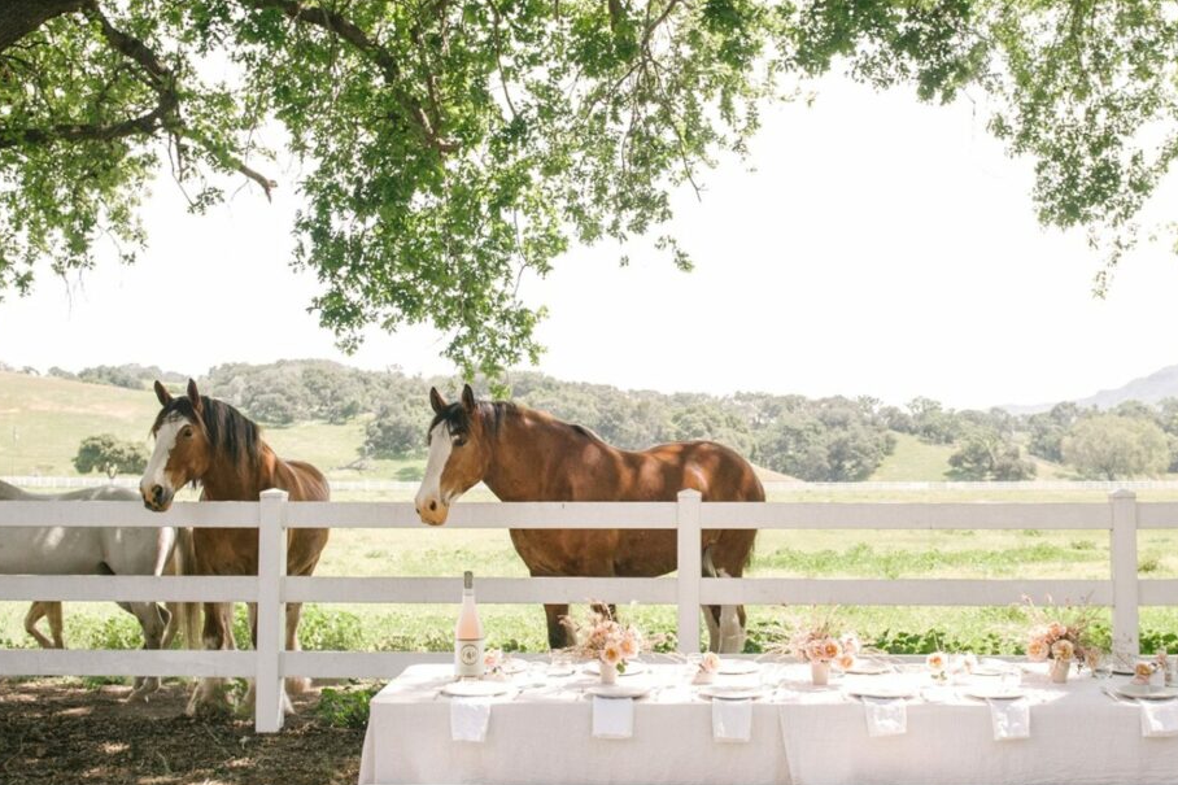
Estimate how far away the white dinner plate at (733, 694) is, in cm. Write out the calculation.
Endpoints: (698, 693), (761, 693)
True size ≈ 26.6 cm
Size in the image = 761 - 698 = 63 px
Focal length ≈ 1230 px
Depth = focal length × true size / size in the image = 1230 × 26.6 / 63 = 519.3 cm
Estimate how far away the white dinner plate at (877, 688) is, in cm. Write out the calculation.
Endpoints: (844, 687), (918, 687)
True size ≈ 31.5 cm
Size in the image = 918 - 844 = 74 px
Depth = focal length × true size / size in the image = 1230 × 31.5 / 74 = 523.6 cm
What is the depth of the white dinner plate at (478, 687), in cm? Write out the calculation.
Endpoints: (441, 688), (515, 688)
True size ≈ 31.6 cm
Size in the image = 515 - 441 = 74 px
Depth = focal length × true size / size in the image = 1230 × 31.6 / 74 = 525.2 cm
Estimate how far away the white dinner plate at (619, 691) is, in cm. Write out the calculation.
Endpoints: (589, 689), (650, 691)
True size ≈ 25.9 cm
Size in the image = √((650 - 589)² + (691 - 689)²) = 61 px
Depth = focal length × true size / size in the image = 1230 × 25.9 / 61 = 522.2 cm
